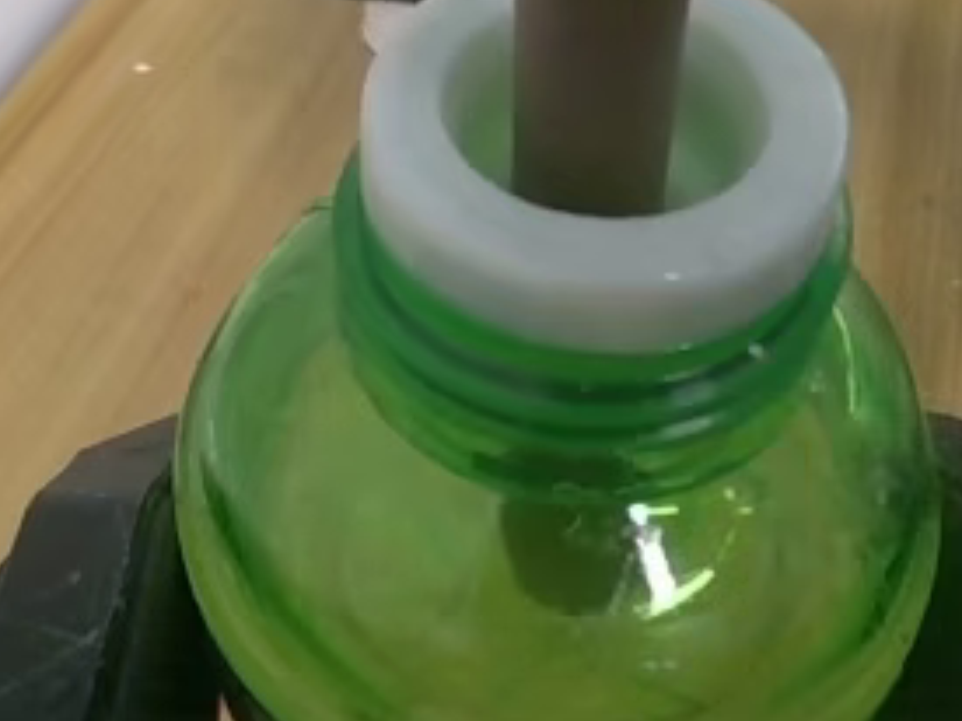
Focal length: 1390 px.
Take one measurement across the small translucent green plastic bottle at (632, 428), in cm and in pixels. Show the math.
Physical size ≈ 4.0 cm
Opposite edges: (183, 540), (903, 362)
Apparent size = √((903 − 183)² + (540 − 362)²) = 742 px
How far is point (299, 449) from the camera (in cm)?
7.0
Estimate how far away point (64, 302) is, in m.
0.277
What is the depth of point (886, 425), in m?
0.073
